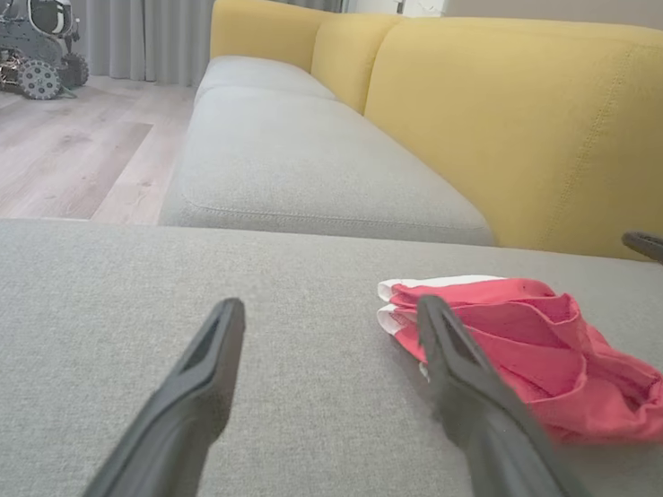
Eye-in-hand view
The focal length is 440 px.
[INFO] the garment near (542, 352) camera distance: 287 millimetres
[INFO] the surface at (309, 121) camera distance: 1153 millimetres
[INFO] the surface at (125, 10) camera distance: 3192 millimetres
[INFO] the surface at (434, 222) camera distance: 747 millimetres
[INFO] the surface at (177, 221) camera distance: 662 millimetres
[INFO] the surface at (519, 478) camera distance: 61 millimetres
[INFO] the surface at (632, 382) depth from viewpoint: 277 millimetres
